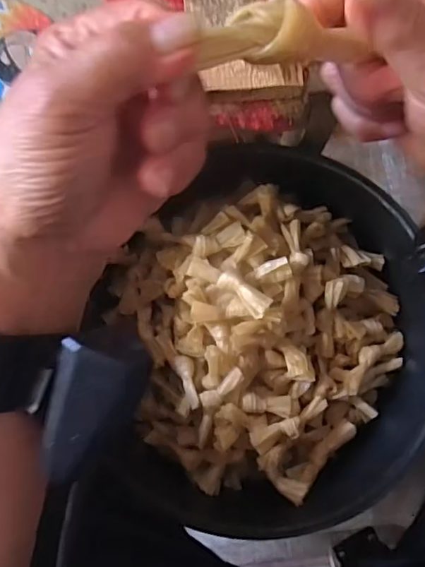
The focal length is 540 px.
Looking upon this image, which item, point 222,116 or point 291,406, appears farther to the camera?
point 291,406

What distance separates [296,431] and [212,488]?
89 mm

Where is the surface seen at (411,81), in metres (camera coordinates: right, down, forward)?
(0.073, -0.074, 0.193)

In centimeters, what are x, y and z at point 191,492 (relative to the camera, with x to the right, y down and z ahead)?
(-1.8, 18.5, 48.2)

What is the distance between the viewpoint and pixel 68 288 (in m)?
0.229

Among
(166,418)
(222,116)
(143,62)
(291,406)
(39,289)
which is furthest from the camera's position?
(166,418)

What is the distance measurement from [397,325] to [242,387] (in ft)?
0.552

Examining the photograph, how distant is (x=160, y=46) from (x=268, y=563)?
716 mm

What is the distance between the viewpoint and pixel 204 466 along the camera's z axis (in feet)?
1.573

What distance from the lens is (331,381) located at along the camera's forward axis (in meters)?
0.487

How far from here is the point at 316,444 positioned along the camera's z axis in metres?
0.488

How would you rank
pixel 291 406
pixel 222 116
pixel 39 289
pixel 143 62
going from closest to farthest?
pixel 143 62 → pixel 39 289 → pixel 222 116 → pixel 291 406

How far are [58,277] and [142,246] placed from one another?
285 mm

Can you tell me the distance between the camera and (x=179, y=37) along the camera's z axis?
0.171 meters

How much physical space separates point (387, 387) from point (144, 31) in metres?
0.433

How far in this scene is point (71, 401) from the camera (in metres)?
0.221

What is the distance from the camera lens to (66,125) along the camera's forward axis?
0.577ft

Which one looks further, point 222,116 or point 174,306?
point 174,306

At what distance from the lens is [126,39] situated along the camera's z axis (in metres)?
0.168

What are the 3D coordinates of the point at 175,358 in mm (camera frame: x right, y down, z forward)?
(-32, 65, 473)

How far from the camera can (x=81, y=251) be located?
8.71 inches

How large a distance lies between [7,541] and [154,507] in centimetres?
15.3

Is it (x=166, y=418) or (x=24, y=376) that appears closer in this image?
(x=24, y=376)
